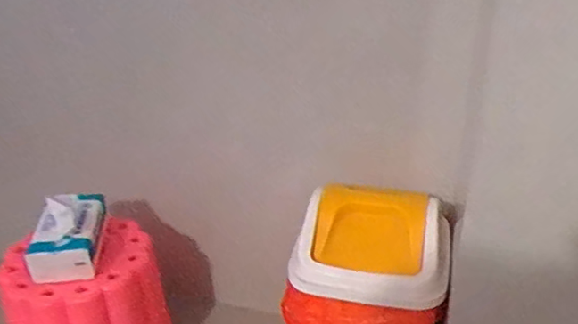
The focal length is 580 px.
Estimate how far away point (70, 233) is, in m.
0.878
